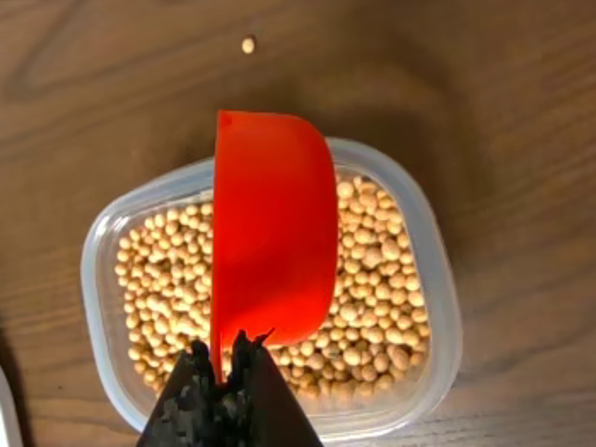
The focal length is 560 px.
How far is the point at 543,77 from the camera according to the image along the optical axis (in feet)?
0.85

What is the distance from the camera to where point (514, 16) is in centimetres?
26.1

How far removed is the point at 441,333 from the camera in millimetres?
211

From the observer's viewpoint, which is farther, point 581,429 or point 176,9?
point 176,9

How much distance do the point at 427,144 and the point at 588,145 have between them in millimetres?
64

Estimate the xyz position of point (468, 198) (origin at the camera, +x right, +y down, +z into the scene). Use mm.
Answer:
(77, -12, 271)

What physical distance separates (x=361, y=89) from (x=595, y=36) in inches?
3.90

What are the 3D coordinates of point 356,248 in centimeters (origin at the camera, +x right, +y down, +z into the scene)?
(2.3, 1.0, 24.2)

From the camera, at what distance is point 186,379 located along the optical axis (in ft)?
0.29

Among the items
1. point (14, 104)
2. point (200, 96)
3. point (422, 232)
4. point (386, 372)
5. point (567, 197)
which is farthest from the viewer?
point (14, 104)

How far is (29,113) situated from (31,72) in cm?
2.8

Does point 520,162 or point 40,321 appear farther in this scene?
point 40,321

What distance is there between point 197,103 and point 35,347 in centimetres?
20.1

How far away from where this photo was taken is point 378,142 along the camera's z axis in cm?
28.2

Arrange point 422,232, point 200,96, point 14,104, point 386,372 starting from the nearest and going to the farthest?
point 422,232, point 386,372, point 200,96, point 14,104

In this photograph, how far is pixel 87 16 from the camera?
0.33 metres

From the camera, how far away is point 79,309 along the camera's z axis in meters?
0.34

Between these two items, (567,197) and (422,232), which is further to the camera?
(567,197)

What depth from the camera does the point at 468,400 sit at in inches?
10.88

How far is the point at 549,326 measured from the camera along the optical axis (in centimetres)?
26.5

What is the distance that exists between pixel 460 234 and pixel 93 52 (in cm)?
24.0

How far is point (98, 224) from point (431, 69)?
174mm

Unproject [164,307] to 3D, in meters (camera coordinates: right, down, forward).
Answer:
(-0.064, 0.040, 0.260)
